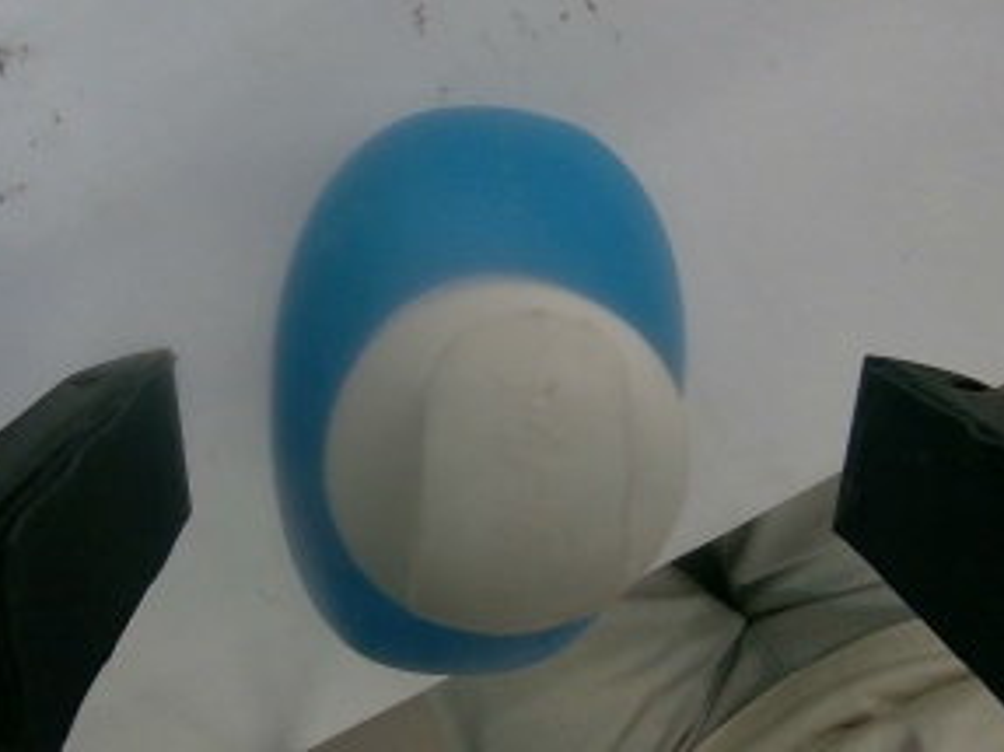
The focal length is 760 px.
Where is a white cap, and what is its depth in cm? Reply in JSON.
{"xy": [508, 445], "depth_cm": 5.8}
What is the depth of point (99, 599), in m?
0.08
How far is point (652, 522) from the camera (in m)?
0.06
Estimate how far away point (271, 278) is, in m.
0.25
